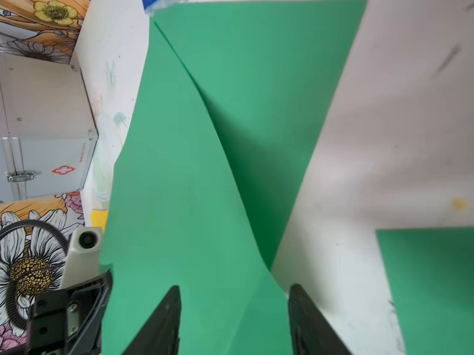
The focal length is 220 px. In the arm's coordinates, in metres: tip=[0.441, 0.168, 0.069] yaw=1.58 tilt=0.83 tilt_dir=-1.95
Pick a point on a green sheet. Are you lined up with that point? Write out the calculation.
Green sheet: pixel (469, 279)
Where the gripper would land if lowered straight down: (303, 244)
Gap right in the picture: about 0.070 m
Gap up in the picture: about 0.012 m, after correcting for the viewing angle (in raw pixels, the point is below the landing spot)
Picture right, in the arm's axes = (cos(yaw), sin(yaw)) = (cos(1.58), sin(1.58)) = (-0.009, 1.000)
Picture up, in the arm's axes = (-sin(yaw), cos(yaw)) = (-1.000, -0.009)
Move = gap right * picture right + gap up * picture up = 0.070 * (-0.009, 1.000) + 0.012 * (-1.000, -0.009) = (-0.013, 0.070) m
New position = tip + move = (0.441, 0.168) + (-0.013, 0.070) = (0.428, 0.238) m
Distance to move = sqrt((-0.013)^2 + 0.070^2) = 0.071 m
Lined up (within 0.02 m)? 0.071 >= 0.02, so no
